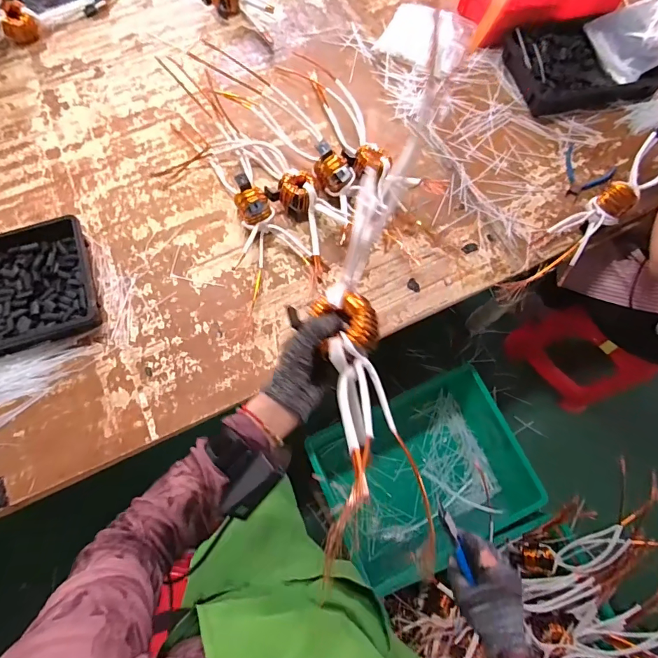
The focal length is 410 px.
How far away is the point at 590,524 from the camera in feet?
3.307

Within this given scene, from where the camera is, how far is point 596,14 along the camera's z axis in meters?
1.049

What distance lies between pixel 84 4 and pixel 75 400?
3.465 ft

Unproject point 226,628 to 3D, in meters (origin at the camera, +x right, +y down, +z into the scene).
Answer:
(-0.077, 0.227, 0.308)

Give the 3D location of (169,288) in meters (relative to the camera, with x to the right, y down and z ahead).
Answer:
(-0.332, -0.085, 0.852)

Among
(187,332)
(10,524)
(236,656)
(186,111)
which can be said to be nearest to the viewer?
(236,656)

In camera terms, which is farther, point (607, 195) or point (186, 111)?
point (186, 111)

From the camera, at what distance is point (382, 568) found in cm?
118.9

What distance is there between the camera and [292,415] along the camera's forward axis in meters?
0.451

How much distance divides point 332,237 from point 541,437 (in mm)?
1168

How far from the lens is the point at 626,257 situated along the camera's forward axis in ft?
3.312

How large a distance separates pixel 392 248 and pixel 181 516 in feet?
2.172

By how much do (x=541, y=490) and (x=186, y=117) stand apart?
1.292 meters

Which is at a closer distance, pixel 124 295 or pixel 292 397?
pixel 292 397

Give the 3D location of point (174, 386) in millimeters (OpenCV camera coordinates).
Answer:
(-297, 110, 786)

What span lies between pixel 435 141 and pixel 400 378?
0.864 metres

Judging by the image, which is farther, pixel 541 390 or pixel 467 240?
pixel 541 390

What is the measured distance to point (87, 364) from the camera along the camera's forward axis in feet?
2.613

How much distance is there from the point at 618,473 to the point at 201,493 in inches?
39.29

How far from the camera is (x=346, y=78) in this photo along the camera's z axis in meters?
1.036

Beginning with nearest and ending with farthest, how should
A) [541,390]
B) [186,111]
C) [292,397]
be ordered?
[292,397] < [186,111] < [541,390]

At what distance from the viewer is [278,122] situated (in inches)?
38.74

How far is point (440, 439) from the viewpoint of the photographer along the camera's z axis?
1.318m
